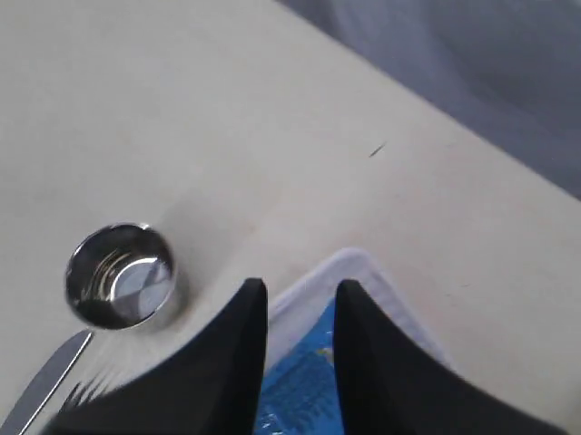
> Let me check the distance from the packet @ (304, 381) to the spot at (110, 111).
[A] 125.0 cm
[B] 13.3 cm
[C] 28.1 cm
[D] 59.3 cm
C
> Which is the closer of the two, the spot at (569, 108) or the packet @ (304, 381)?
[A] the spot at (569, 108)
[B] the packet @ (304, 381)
B
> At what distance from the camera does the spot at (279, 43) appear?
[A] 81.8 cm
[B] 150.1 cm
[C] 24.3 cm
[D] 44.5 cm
D
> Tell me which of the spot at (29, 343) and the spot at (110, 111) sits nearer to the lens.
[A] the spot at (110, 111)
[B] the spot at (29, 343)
B
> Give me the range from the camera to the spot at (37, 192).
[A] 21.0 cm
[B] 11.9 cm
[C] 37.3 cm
C
